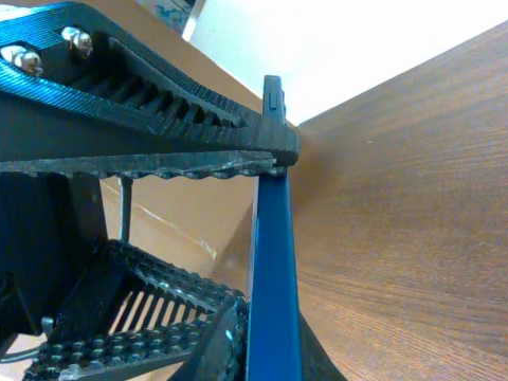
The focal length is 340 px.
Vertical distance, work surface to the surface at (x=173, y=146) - 257 millimetres
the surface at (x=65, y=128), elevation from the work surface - 276 millimetres
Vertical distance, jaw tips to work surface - 211 millimetres
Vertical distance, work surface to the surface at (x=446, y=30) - 31 millimetres
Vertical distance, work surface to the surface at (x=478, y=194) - 0 millimetres
